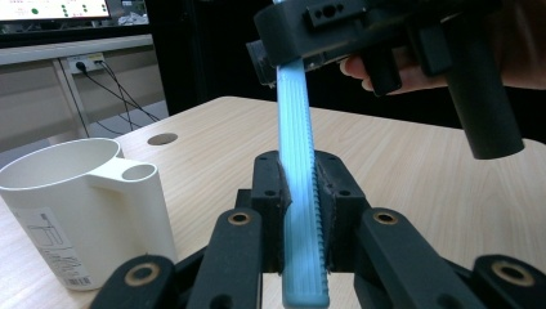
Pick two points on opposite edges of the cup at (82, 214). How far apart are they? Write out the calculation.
Real size ≈ 9.2 cm
Edges: (28, 232), (161, 188)
Size in pixels = √((161 − 28)² + (232 − 188)²) = 140 px
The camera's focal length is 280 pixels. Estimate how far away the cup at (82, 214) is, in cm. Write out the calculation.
Depth = focal length × real size ÷ size in pixels = 280 × 9.2 ÷ 140 = 18.4 cm
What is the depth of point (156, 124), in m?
0.537
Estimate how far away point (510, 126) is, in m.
0.172
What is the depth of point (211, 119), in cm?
54.6
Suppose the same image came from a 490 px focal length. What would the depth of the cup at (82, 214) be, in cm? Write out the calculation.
Depth = focal length × real size ÷ size in pixels = 490 × 9.2 ÷ 140 = 32.2 cm
